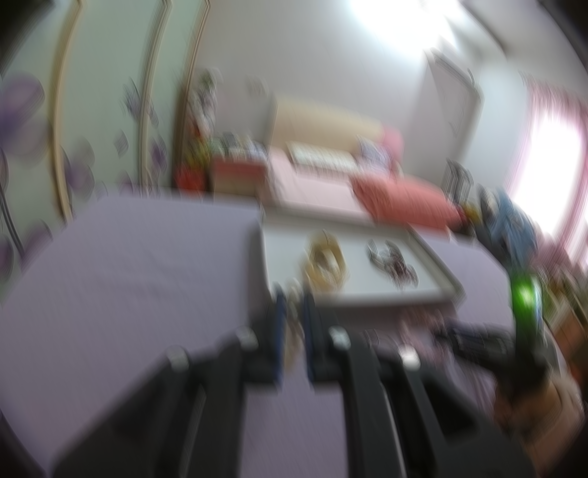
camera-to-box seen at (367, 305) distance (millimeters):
240
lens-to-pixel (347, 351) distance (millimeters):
66
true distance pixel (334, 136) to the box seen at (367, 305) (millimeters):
2172
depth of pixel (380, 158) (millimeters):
2150
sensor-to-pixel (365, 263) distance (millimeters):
358
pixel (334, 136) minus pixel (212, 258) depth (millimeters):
1788
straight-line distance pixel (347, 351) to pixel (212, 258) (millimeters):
256
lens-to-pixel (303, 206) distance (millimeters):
1239
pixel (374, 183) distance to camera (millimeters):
1378
